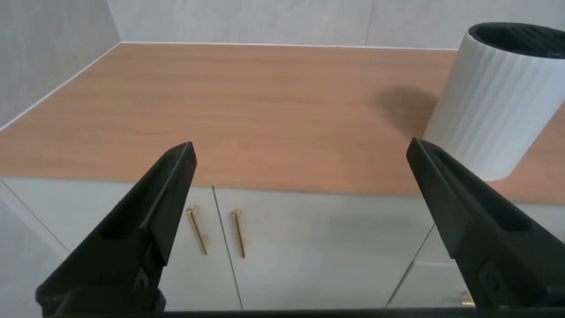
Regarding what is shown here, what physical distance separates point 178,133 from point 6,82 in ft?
1.220

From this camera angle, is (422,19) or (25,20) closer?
(25,20)

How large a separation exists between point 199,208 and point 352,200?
0.276m

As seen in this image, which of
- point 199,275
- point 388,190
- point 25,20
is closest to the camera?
point 388,190

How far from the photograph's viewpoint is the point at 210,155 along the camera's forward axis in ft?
1.640

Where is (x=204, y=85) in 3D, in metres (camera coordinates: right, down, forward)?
(-0.188, -0.188, 0.696)

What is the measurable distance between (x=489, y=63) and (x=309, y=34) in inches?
23.92

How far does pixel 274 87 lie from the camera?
0.690 metres

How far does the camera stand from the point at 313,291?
30.96 inches

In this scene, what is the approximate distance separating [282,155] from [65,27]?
2.117ft

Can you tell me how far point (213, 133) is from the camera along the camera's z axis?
21.54 inches

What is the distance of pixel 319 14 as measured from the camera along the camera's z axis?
0.836 m

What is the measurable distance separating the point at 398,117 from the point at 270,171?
30.8cm

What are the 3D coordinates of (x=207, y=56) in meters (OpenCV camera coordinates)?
(-0.217, -0.307, 0.831)

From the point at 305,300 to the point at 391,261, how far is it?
0.345m

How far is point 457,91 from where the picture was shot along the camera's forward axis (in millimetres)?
412

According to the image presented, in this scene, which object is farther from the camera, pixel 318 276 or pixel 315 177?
pixel 318 276

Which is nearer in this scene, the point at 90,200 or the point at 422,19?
the point at 90,200

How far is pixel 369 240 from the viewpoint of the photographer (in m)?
0.568

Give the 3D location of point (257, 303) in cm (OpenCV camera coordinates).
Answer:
(-7.7, 44.6, 90.6)

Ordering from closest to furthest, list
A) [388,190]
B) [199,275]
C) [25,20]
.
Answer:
[388,190] → [25,20] → [199,275]

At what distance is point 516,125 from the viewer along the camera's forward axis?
0.380 m

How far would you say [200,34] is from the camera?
90.3 centimetres
